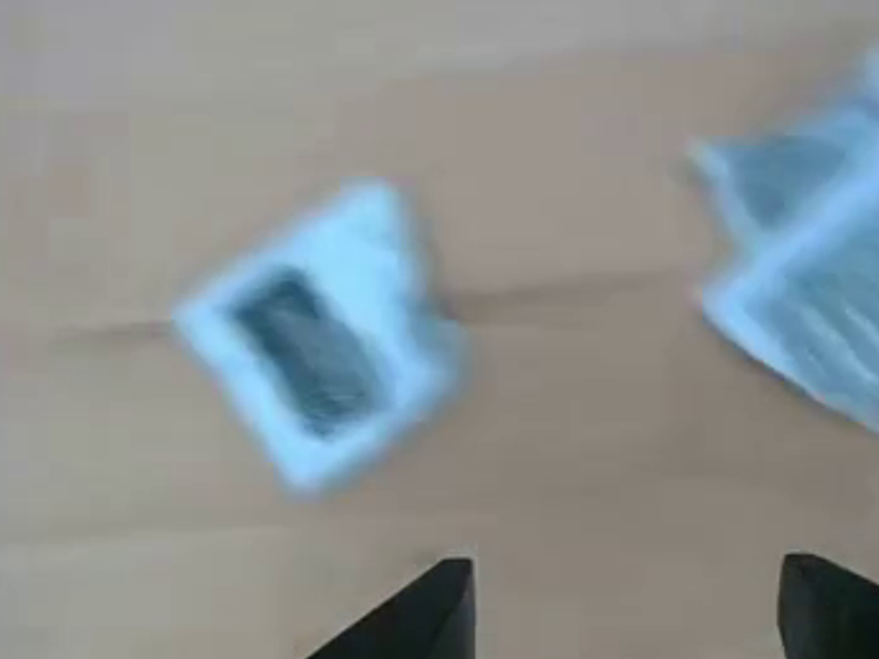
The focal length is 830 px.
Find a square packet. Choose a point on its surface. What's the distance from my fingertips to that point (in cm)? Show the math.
Where the fingertips would meet: pixel (622, 584), depth: about 11.0 cm
Square packet: pixel (325, 343), depth: about 18.0 cm
Forward = object depth - fingertip depth = 18.0 - 11.0 = 7.0 cm
Right of the fingertips: about -5.8 cm
Down from the fingertips: about -4.0 cm
Distance = sqrt(forward^2 + right^2 + down^2) = sqrt(7.0^2 + (-5.8)^2 + (-4.0)^2) = 9.9 cm
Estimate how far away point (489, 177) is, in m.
0.18
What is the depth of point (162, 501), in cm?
18.6
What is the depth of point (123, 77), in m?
0.18
